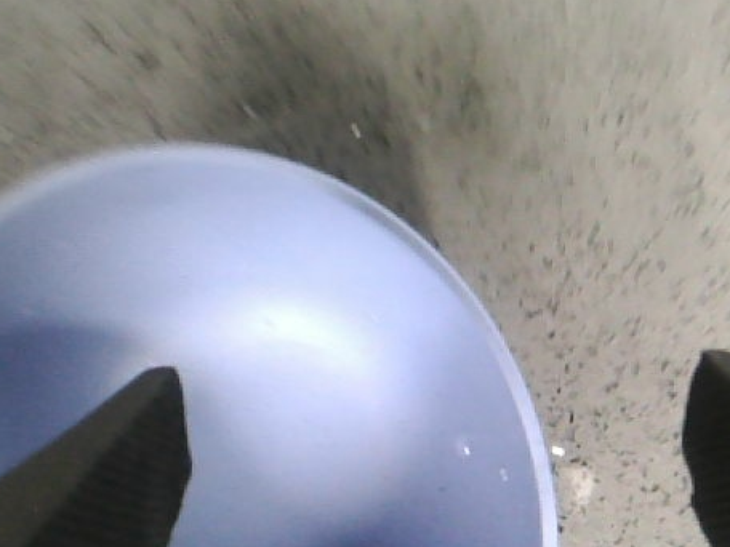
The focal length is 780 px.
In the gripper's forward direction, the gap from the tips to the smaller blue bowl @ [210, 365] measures 9.2 cm.
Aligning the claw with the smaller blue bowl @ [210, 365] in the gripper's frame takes 6.4 cm left and 4.8 cm down.
